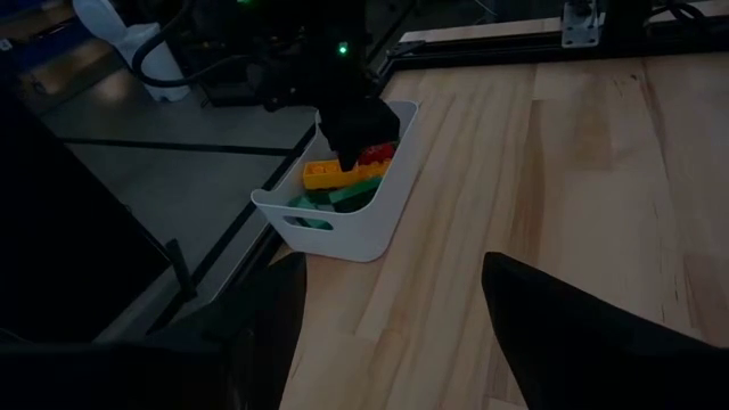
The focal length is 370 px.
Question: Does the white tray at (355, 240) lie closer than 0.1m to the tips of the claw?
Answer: no

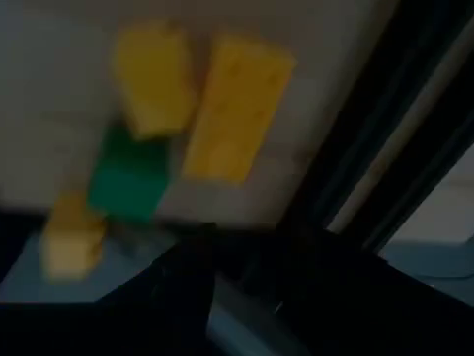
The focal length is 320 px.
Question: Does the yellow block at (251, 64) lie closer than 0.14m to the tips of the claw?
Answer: yes

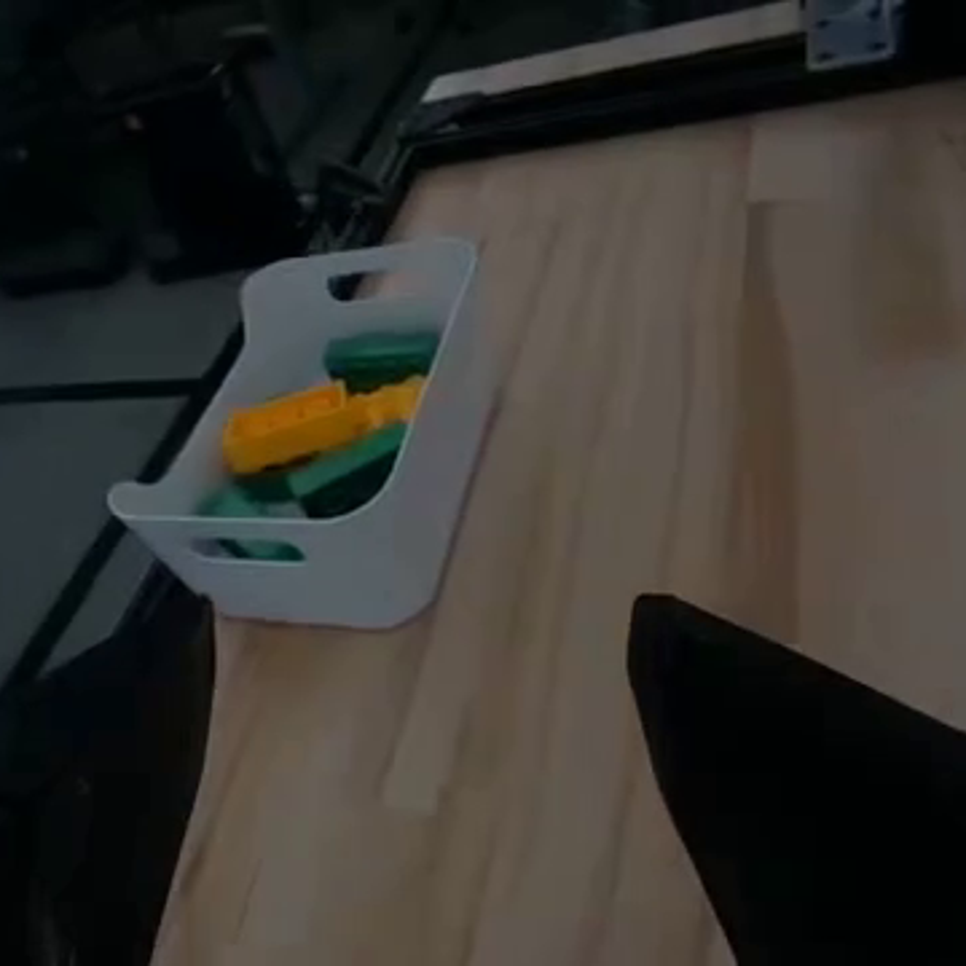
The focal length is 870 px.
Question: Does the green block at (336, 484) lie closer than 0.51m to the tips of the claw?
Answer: yes

